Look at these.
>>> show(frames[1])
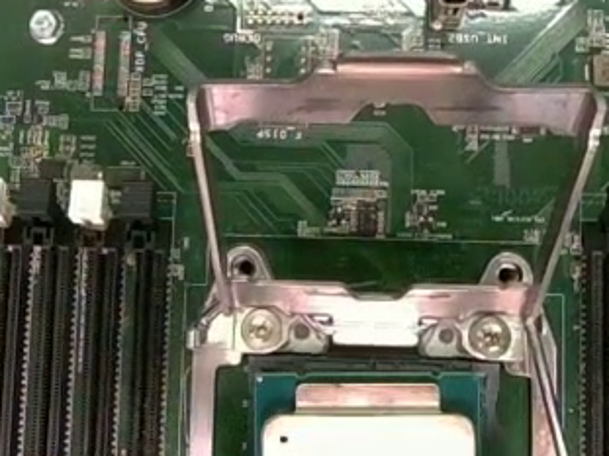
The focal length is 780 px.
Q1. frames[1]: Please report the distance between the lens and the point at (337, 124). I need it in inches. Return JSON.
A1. {"result_in": 6.6}

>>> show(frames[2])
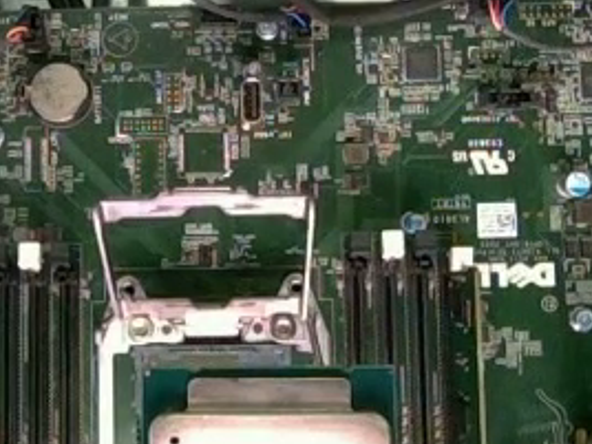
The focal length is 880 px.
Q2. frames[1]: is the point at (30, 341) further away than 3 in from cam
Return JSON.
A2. {"result": true}

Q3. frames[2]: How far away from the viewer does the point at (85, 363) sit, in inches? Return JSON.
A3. {"result_in": 11.4}

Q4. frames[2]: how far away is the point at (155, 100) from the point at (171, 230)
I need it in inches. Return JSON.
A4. {"result_in": 1.7}

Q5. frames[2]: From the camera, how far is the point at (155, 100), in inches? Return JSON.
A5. {"result_in": 11.5}

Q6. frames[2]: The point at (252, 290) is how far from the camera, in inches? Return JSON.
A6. {"result_in": 11.5}

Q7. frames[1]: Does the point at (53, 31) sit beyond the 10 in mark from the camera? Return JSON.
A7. {"result": false}

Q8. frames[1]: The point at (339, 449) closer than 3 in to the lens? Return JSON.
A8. {"result": false}

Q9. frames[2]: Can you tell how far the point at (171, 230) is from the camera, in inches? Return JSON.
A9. {"result_in": 11.5}

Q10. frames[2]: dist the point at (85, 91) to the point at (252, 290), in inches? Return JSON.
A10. {"result_in": 3.4}

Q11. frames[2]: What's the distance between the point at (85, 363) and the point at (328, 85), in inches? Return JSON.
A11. {"result_in": 4.9}

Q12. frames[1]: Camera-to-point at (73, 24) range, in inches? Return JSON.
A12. {"result_in": 6.7}

